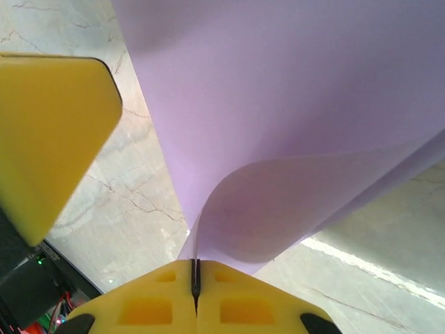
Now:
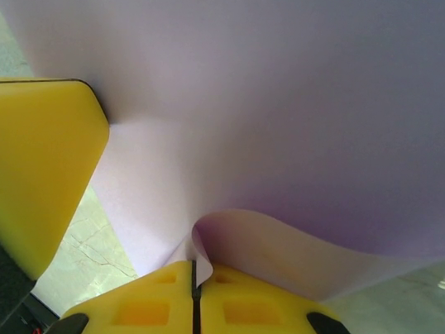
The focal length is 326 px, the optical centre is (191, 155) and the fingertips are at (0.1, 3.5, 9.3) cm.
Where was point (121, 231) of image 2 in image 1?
[174, 174]
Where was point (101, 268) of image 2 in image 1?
[147, 216]
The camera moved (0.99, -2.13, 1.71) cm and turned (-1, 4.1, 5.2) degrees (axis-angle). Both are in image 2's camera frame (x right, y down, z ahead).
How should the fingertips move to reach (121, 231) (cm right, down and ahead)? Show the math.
Match in image 1: (174, 174)
Lens distortion: small
Corrected for the turn = (174, 174) rotated by (1, -4.1, -5.2) degrees = (152, 171)
Shift in y = 171 - 231 = -60 px
Pixels from centre = 171 - 155 = 16 px
Depth = (focal length * move down - pixels from centre * move ahead) / shift = (326 * (-2.13) - 16 * 1.71) / (-60) = (-694.38 - 27.36) / (-60) = -721.74 / (-60) = 12.0 cm
Right of the camera = (x - centre x) * depth / focal length = (121 - 191) * 12.0 / 326 = -2.6 cm
Down from the camera = (y - centre y) * depth / focal length = (231 - 155) * 12.0 / 326 = 2.8 cm
From the fingertips = (right, down, depth) - fingertips = (-2.6, 2.8, 12.0) - (0.1, 3.5, 9.3) = (-2.7, -0.7, 2.7) cm
Between the fingers? no
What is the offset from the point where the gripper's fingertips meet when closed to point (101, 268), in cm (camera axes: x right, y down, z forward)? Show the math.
Match in image 1: (147, 216)
Lens distortion: small
Corrected for the turn = (147, 216) rotated by (1, -4.1, -5.2) degrees = (129, 216)
Shift in y = 216 - 268 = -52 px
Pixels from centre = 216 - 155 = 61 px
Depth = (focal length * move down - pixels from centre * move ahead) / shift = (326 * (-2.13) - 61 * 1.71) / (-52) = (-694.38 - 104.31) / (-52) = -798.69 / (-52) = 15.4 cm
Right of the camera = (x - centre x) * depth / focal length = (101 - 191) * 15.4 / 326 = -4.3 cm
Down from the camera = (y - centre y) * depth / focal length = (268 - 155) * 15.4 / 326 = 5.3 cm
From the fingertips = (right, down, depth) - fingertips = (-4.3, 5.3, 15.4) - (0.1, 3.5, 9.3) = (-4.4, 1.8, 6.1) cm
Between the fingers? no
